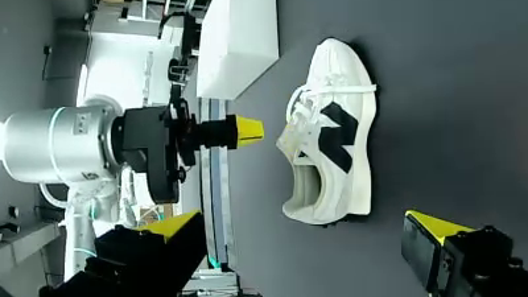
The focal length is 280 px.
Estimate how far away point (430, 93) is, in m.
0.322
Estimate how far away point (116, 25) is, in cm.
408.2
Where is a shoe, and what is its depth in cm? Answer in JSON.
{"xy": [330, 112], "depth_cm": 39.2}
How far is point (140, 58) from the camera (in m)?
4.256
